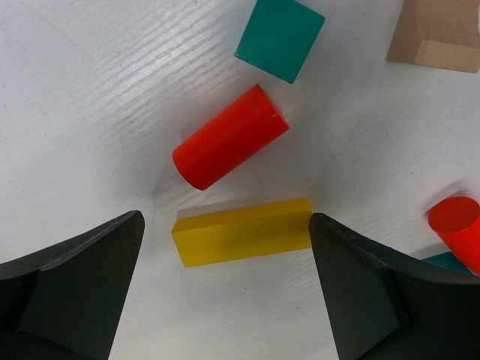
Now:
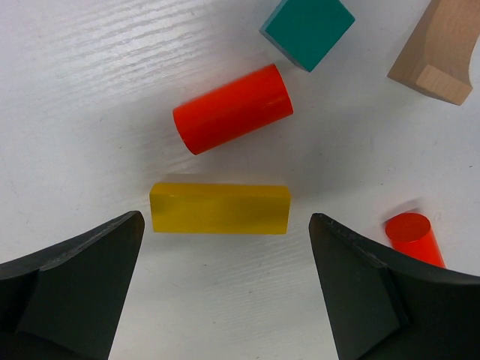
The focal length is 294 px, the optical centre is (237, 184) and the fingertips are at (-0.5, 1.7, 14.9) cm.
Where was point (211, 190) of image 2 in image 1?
[229, 218]
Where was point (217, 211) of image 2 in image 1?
[240, 237]
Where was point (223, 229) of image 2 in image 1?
[250, 254]
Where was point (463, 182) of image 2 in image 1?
out of view
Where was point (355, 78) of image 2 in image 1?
[349, 71]
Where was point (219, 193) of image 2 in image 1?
[237, 218]
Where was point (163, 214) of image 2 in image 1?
[188, 250]
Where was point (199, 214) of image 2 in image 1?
[223, 243]
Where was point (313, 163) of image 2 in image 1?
[328, 169]
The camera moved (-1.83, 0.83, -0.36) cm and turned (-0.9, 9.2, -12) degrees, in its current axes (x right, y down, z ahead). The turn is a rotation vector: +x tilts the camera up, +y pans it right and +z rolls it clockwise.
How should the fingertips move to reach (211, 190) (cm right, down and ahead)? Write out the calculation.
In image 1: (229, 218)
Lens distortion: small
Corrected for the turn = (229, 218) rotated by (0.9, -9.2, 12) degrees = (175, 207)
Parallax in x = 175 - 211 = -36 px
Pixels from centre = 175 - 237 = -62 px
Depth = (focal length × move right - pixels from centre × move ahead) / parallax = (294 × (-1.83) - (-62) × (-0.36)) / (-36) = (-538.02 - 22.32) / (-36) = -560.34 / (-36) = 15.6 cm
Right of the camera = (x - centre x) × depth / focal length = (211 - 237) × 15.6 / 294 = -1.4 cm
Down from the camera = (y - centre y) × depth / focal length = (190 - 184) × 15.6 / 294 = 0.3 cm
Offset = (right, down, depth) - fingertips = (-1.4, 0.3, 15.6) - (-0.5, 1.7, 14.9) = (-0.9, -1.4, 0.7) cm
Between the fingers? maybe
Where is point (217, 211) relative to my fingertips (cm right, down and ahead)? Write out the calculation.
In image 1: (240, 237)
Lens distortion: small
Corrected for the turn = (240, 237) rotated by (0.9, -9.2, 12) degrees = (182, 227)
Parallax in x = 182 - 217 = -35 px
Pixels from centre = 182 - 237 = -55 px
Depth = (focal length × move right - pixels from centre × move ahead) / parallax = (294 × (-1.83) - (-55) × (-0.36)) / (-35) = (-538.02 - 19.8) / (-35) = -557.82 / (-35) = 15.9 cm
Right of the camera = (x - centre x) × depth / focal length = (217 - 237) × 15.9 / 294 = -1.1 cm
Down from the camera = (y - centre y) × depth / focal length = (211 - 184) × 15.9 / 294 = 1.5 cm
Offset = (right, down, depth) - fingertips = (-1.1, 1.5, 15.9) - (-0.5, 1.7, 14.9) = (-0.6, -0.2, 1.0) cm
Between the fingers? maybe
